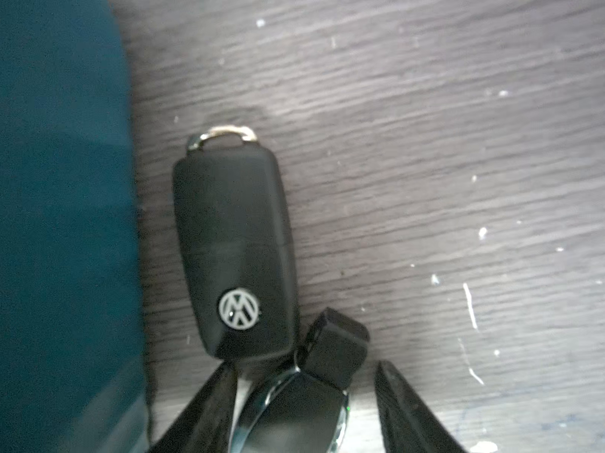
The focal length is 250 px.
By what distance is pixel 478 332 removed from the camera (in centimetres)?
8.8

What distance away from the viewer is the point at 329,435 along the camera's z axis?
0.267 feet

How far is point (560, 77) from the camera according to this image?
7.3 centimetres

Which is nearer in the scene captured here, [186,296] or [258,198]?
[258,198]

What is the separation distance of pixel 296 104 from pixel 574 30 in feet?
0.276

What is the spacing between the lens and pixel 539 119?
7.5cm

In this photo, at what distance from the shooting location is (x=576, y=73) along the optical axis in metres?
0.072

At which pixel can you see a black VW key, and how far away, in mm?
[236, 255], 77 mm

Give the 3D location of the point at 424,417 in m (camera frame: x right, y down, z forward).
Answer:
(0.032, 0.046, 0.064)

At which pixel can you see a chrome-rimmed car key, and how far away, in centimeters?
(295, 416), 8.1 centimeters

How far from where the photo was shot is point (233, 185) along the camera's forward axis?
7.6 cm

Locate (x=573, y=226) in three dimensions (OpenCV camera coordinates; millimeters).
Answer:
(89, 0, 79)

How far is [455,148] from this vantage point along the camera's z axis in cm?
8.0

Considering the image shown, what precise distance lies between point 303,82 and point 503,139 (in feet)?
0.216

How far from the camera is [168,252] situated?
9.7 cm

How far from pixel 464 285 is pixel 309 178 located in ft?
0.211

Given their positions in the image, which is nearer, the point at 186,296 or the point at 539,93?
the point at 539,93

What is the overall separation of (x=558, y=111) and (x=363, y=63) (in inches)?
2.43
